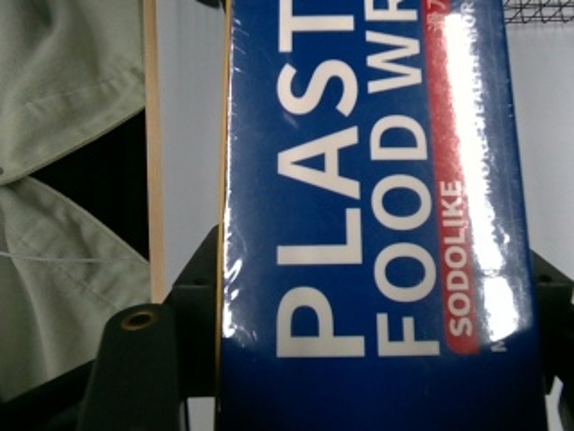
- lens-to-surface at (76, 69) distance: 0.298 m.
- the surface at (2, 74) z distance from camera: 0.271 m.
- more distant: the surface at (156, 313) or the surface at (97, 38): The surface at (97, 38).
- camera range to the surface at (137, 227): 0.300 m.
- the surface at (110, 369) z-depth: 0.058 m.
- Euclidean the surface at (137, 227)–the surface at (343, 203): 0.260 m.
- depth of the surface at (343, 203): 0.070 m.
- estimated 3D distance, the surface at (2, 74) to the surface at (156, 313): 0.281 m.
